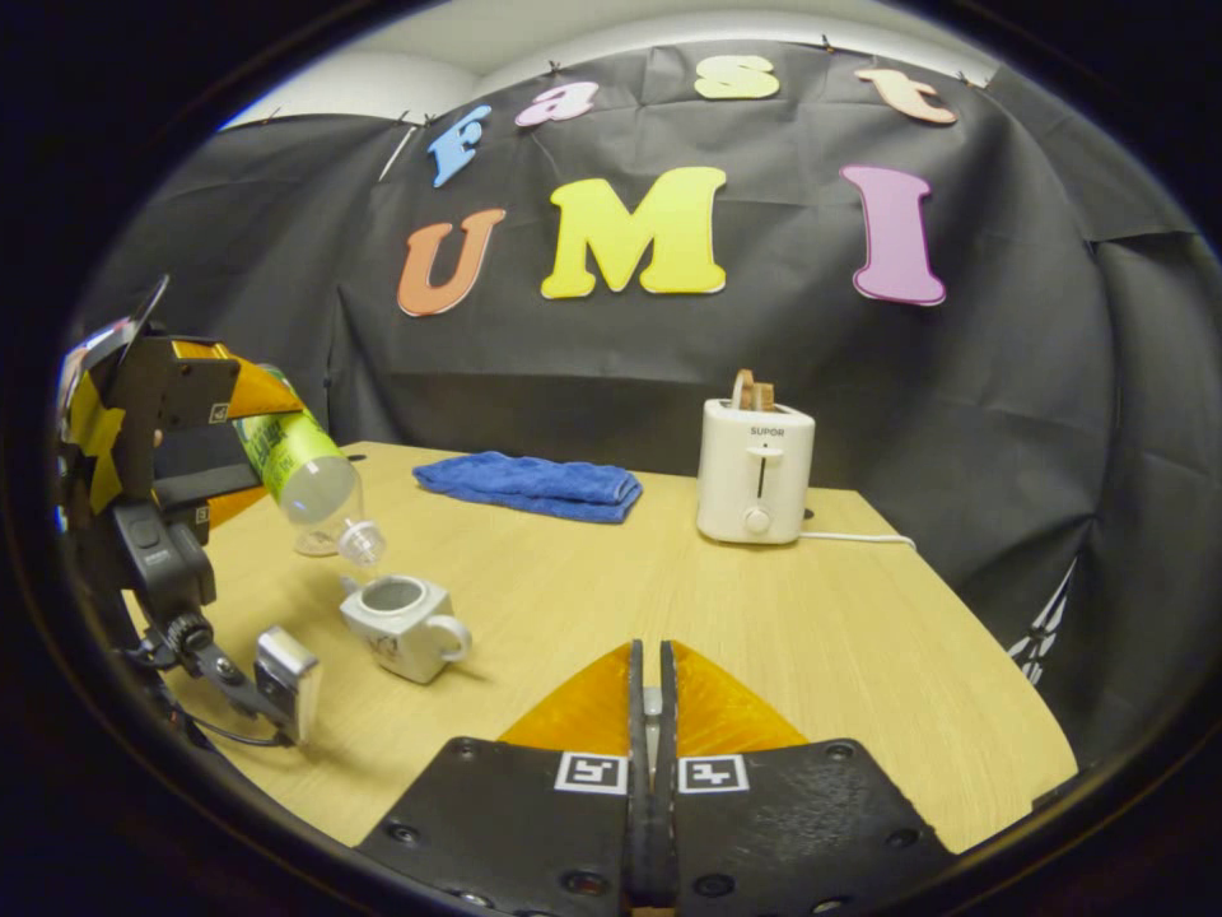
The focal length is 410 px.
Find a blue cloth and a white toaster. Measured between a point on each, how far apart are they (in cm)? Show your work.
Blue cloth: at (584, 492), depth ≈ 54.6 cm
White toaster: at (754, 441), depth ≈ 42.2 cm
Offset in the image plane ≈ 21.4 cm
Depth offset = 54.6 - 42.2 = 12.4 cm
Distance = √(offset in the image plane² + depth offset²) = √(21.4² + 12.4²) = 24.7 cm
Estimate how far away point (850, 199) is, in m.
0.469
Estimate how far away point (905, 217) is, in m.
0.430
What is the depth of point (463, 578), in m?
0.344
